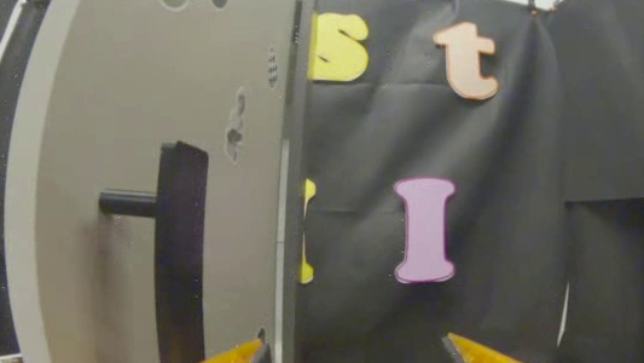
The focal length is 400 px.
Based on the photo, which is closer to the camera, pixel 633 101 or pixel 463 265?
pixel 633 101

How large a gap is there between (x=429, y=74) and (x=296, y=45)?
693mm

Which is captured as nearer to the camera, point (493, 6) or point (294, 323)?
point (294, 323)

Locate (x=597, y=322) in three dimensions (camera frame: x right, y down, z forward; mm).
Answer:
(724, 416, 794)

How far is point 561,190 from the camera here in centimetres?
100.4

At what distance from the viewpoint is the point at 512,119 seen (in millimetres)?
1044

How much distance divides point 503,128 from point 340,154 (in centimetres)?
47.7

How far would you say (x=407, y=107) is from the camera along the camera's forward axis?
104.6 centimetres

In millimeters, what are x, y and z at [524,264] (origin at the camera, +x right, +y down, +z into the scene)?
(568, 261, 985)

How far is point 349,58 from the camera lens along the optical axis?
3.477 feet

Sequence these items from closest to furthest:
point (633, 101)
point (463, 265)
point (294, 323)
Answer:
point (294, 323), point (633, 101), point (463, 265)

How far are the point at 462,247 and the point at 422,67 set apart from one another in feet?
1.922

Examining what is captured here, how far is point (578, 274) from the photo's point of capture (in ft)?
3.004

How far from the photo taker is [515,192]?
40.04 inches

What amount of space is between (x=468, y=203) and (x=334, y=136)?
415 millimetres

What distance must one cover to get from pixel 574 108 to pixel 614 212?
0.375 metres

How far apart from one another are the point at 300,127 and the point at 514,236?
0.821 metres

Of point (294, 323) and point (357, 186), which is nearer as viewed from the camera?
point (294, 323)

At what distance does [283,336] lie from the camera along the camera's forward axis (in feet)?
1.389

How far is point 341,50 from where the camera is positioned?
1.062m

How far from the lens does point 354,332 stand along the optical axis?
0.967 metres

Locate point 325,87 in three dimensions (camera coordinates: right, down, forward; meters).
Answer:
(0.008, -0.293, 1.051)

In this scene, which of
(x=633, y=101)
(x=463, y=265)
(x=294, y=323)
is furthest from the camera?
(x=463, y=265)
